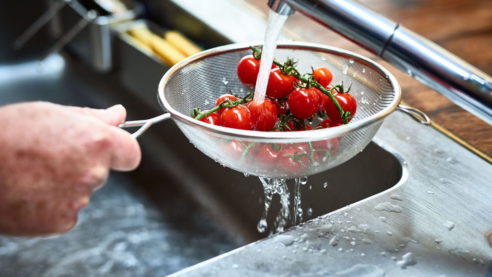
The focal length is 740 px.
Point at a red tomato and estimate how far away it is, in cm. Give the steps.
Position in the image: (249, 70)
Endpoints: (244, 83), (254, 57)
Size in the image = √((254 − 244)² + (83 − 57)²) = 28 px
Physical size ≈ 2.5 cm
Distance from the camera = focal length × physical size ÷ size in the image = 740 × 2.5 ÷ 28 = 66.1 cm
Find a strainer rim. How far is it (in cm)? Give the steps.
Position in the image: (281, 134)
Endpoints: (159, 96), (401, 96)
Size in the image = 401 − 159 = 242 px
Physical size ≈ 18.6 cm
Distance from the camera = focal length × physical size ÷ size in the image = 740 × 18.6 ÷ 242 = 56.9 cm
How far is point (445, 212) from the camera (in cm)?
61.5
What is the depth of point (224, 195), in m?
0.818
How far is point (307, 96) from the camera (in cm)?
60.6
